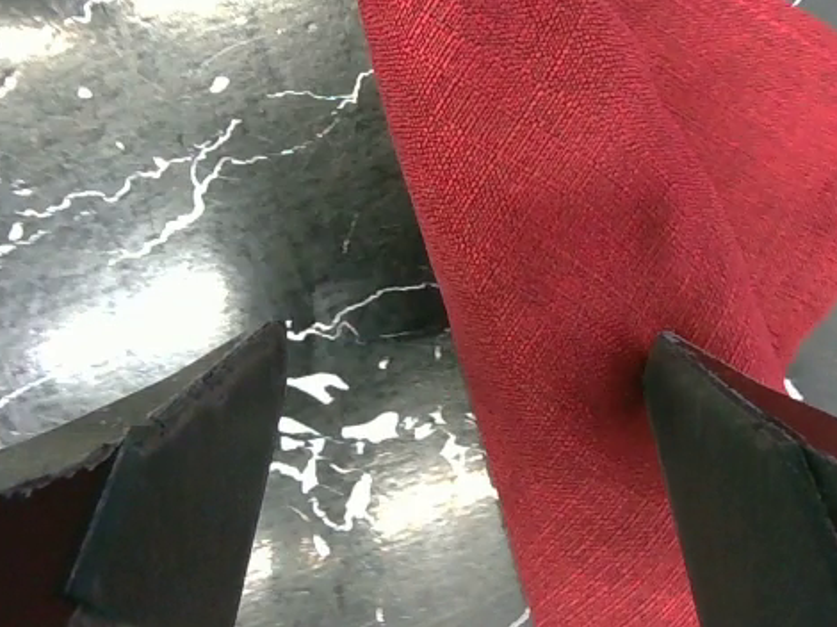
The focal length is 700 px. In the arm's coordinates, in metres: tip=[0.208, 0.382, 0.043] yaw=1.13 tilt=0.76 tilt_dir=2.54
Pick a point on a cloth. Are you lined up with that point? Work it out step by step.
Cloth: at (641, 146)
Going straight down, the gripper lands at: (452, 340)
Gap right in the image ≈ 0.040 m
Gap up in the image ≈ 0.042 m
Image right, in the arm's axes = (cos(yaw), sin(yaw)) = (cos(1.13), sin(1.13)) = (0.427, 0.904)
Image up, in the arm's axes = (-sin(yaw), cos(yaw)) = (-0.904, 0.427)
Move = gap right * image right + gap up * image up = 0.040 * (0.427, 0.904) + 0.042 * (-0.904, 0.427) = (-0.021, 0.054) m
Target = tip + move = (0.208, 0.382) + (-0.021, 0.054) = (0.187, 0.436) m
Length of the move = sqrt((-0.021)^2 + 0.054^2) = 0.058 m
Lined up (within 0.02 m)? 0.058 >= 0.02, so no
